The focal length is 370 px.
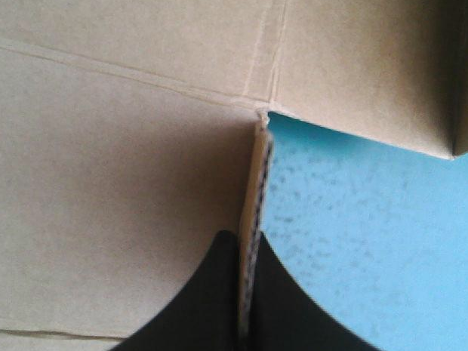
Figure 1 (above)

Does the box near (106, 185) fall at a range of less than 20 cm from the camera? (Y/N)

Y.

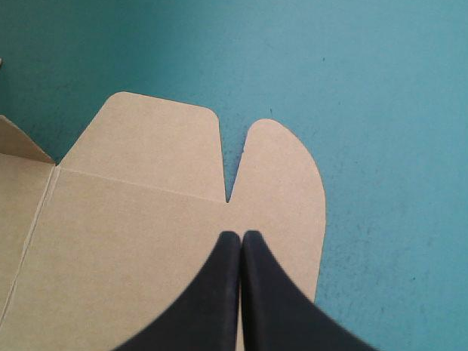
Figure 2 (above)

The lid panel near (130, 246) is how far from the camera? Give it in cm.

About 37.5 cm.

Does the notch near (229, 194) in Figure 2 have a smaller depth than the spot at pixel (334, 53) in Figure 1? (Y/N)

N.

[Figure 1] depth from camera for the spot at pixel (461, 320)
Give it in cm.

About 25.7 cm.

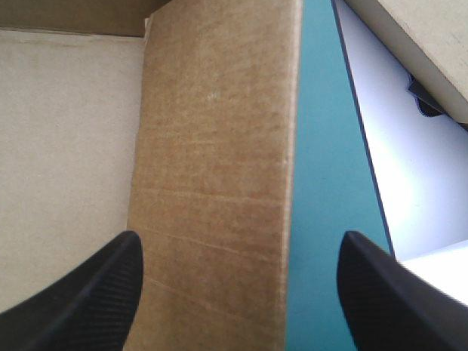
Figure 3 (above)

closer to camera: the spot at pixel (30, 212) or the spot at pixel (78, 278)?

The spot at pixel (78, 278).

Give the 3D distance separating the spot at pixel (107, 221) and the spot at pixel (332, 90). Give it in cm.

About 15.1 cm.

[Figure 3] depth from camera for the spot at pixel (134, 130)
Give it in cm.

About 21.8 cm.

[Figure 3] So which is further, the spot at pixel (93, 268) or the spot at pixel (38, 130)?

The spot at pixel (38, 130).

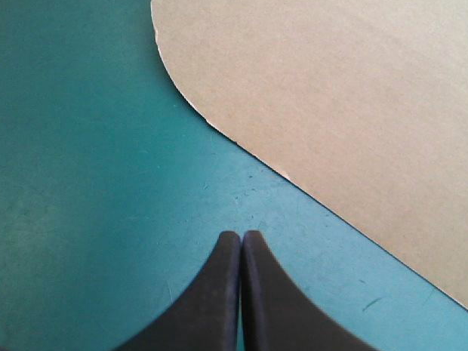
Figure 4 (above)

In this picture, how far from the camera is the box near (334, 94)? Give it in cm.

About 23.8 cm.

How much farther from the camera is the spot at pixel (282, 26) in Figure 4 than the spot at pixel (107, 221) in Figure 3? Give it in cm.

3.8 cm.

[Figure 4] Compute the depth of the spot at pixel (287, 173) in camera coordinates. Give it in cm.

About 22.3 cm.

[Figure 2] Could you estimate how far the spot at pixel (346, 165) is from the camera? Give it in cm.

About 39.6 cm.

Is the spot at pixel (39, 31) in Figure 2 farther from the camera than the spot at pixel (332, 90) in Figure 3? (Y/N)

Y.

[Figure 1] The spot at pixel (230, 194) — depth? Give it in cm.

About 18.1 cm.

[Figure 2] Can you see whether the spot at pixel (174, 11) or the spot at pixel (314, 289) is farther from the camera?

The spot at pixel (174, 11).

